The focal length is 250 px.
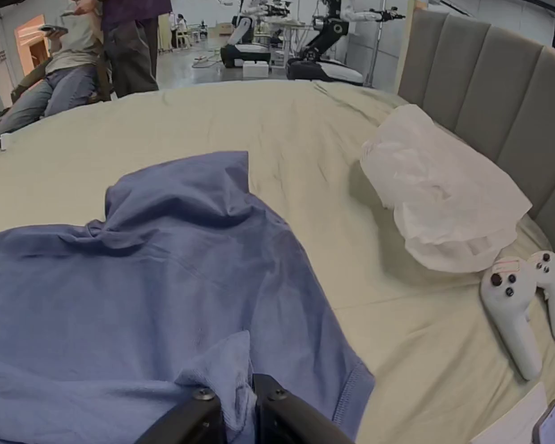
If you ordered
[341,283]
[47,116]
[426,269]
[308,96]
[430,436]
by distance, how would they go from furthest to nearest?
[47,116] > [308,96] > [426,269] > [341,283] > [430,436]

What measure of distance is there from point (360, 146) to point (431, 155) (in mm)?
153

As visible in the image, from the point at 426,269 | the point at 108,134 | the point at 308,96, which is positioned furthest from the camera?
the point at 308,96

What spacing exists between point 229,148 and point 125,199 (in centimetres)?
19.0

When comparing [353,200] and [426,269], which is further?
[353,200]

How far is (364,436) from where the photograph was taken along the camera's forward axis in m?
0.121

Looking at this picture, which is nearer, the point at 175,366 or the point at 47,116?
the point at 175,366

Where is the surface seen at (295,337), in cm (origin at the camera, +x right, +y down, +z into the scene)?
(1.4, 8.0, 16.4)

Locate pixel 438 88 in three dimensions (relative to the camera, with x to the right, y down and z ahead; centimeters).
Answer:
(46.0, -39.9, 58.6)

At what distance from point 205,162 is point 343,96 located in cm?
54.7

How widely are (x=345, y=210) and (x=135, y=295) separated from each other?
0.758 ft

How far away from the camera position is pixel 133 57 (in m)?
0.966

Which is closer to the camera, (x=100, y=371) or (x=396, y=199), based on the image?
(x=100, y=371)

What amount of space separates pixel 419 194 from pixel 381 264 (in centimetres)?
8.4

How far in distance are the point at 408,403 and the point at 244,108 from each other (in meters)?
0.548

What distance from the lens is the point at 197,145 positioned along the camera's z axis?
0.373 meters

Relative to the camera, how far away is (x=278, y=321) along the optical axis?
0.561 ft

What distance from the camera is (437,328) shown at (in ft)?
0.608

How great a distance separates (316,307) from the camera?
182mm

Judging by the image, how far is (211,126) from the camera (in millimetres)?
429

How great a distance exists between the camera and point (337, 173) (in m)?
0.339

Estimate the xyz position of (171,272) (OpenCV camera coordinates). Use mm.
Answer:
(-83, 38, 185)

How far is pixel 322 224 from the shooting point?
0.860 ft
